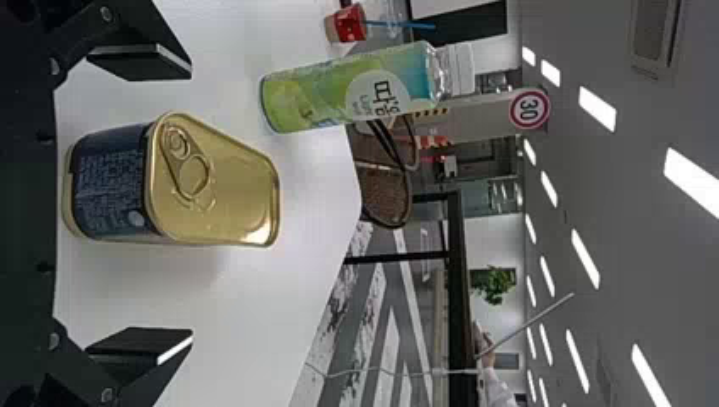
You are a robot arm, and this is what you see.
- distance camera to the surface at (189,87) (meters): 0.25
